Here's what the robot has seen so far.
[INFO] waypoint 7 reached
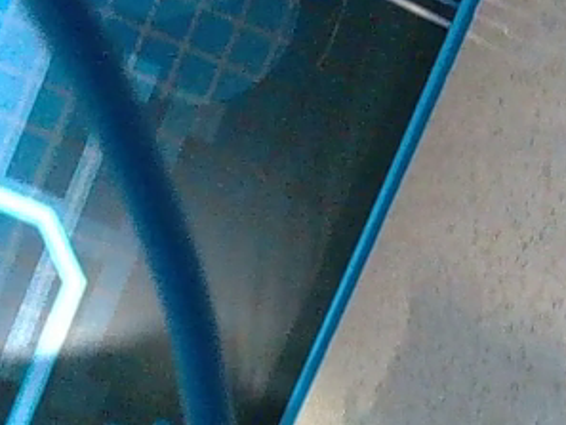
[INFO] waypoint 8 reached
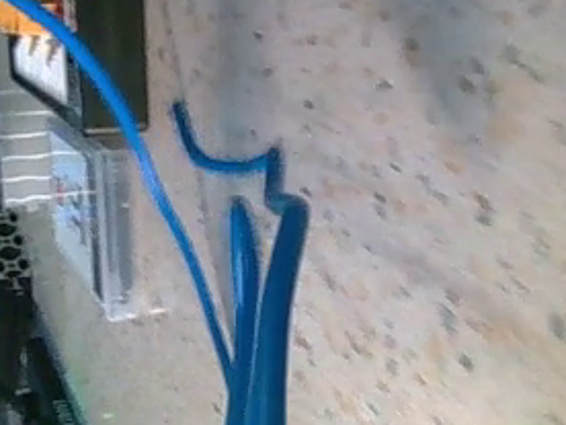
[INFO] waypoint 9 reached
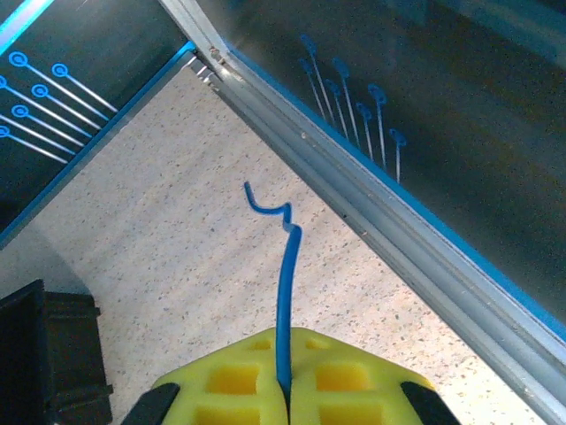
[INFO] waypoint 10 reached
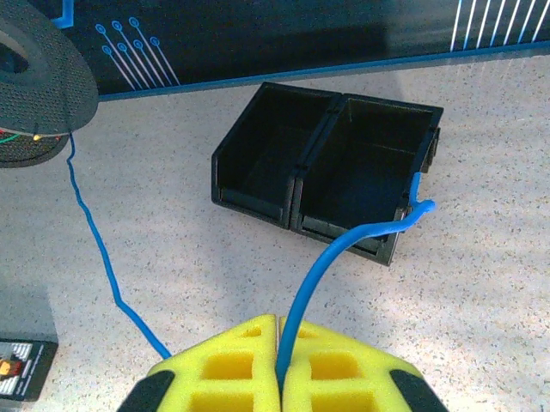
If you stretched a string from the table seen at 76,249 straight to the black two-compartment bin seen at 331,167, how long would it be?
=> 0.405 meters
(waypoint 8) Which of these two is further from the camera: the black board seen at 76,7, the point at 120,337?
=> The point at 120,337
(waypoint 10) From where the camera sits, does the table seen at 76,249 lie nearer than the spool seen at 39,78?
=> No
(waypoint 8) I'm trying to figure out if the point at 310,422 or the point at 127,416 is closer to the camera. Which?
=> The point at 310,422
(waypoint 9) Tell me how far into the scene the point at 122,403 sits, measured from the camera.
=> 0.376 meters
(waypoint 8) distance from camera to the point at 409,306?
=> 0.120 meters
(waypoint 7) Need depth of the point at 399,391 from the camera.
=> 0.432 meters
